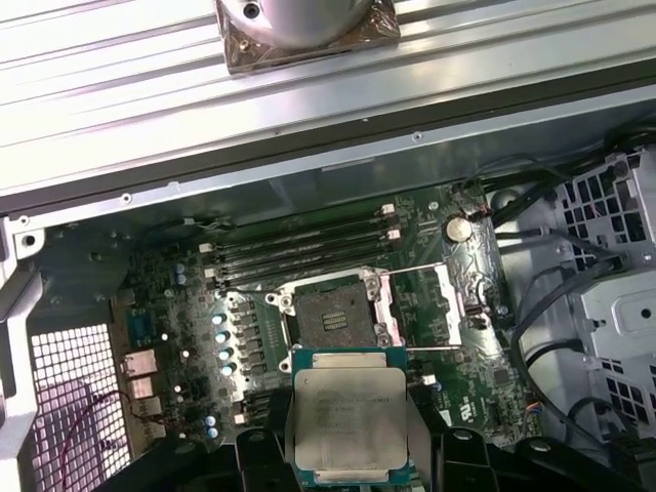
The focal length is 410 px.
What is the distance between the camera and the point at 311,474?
0.154 metres

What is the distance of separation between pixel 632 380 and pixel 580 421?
0.200 ft

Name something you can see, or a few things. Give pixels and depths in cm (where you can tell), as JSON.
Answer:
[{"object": "perforated panel", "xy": [72, 380], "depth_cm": 24.7}, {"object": "wire", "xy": [73, 427]}, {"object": "circuit board", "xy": [175, 278], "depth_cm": 33.1}, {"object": "cpu", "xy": [349, 415], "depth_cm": 15.5}]

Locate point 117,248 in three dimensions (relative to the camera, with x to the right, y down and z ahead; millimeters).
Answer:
(-144, -1, 279)

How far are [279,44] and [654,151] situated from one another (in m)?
0.295

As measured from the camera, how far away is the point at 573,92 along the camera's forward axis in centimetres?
18.7

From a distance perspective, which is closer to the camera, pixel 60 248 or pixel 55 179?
pixel 60 248

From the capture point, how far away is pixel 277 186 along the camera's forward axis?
0.242 m

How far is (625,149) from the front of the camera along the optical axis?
26.8cm

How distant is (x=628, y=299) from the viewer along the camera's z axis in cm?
24.6

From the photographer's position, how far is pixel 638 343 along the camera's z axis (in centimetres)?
24.4

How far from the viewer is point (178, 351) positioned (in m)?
0.330

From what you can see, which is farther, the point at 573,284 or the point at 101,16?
the point at 101,16

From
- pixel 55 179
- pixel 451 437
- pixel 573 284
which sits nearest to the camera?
pixel 451 437

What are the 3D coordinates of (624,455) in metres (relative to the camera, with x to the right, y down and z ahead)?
(0.190, 0.130, 0.256)

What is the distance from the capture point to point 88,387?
261mm

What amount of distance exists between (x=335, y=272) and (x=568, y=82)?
202 mm

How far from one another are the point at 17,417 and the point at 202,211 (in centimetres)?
15.3
